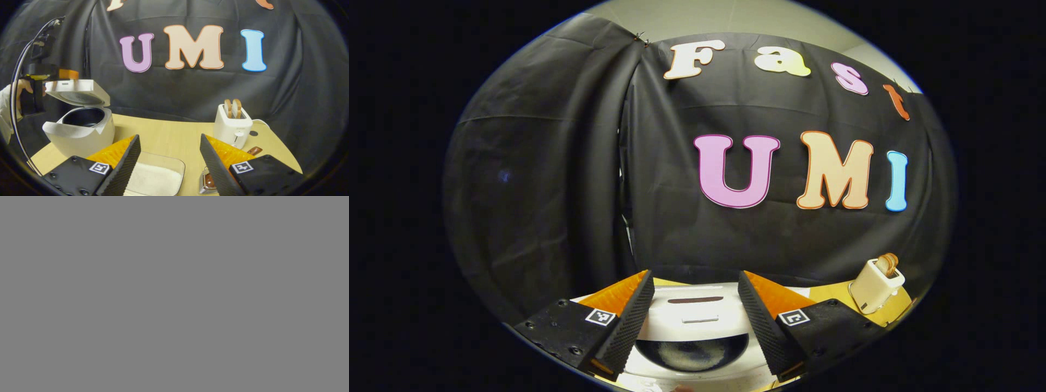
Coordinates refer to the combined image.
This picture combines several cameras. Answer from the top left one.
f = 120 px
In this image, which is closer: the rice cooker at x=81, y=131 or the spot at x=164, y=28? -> The rice cooker at x=81, y=131, by the look of it.
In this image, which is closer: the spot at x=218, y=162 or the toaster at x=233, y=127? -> The spot at x=218, y=162, by the look of it.
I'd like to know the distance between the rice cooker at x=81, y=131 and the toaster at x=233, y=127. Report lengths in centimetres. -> Roughly 51.0 centimetres in a straight line.
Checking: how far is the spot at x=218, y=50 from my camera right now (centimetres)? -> 68.1 centimetres or so.
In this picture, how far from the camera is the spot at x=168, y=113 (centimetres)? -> The spot at x=168, y=113 sits about 88.6 centimetres away.
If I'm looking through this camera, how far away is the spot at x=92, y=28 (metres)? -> About 0.625 metres from the camera.
